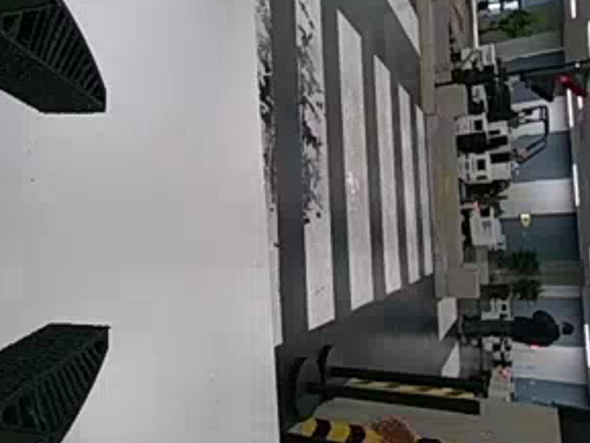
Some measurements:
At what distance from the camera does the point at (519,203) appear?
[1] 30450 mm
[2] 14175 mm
2
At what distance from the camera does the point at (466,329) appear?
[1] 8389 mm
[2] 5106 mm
1
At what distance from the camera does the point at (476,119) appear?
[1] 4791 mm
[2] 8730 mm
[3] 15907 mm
2
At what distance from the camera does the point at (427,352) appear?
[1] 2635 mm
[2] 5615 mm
2
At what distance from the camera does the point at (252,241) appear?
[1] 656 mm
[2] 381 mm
1
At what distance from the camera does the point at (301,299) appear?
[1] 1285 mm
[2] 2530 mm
2
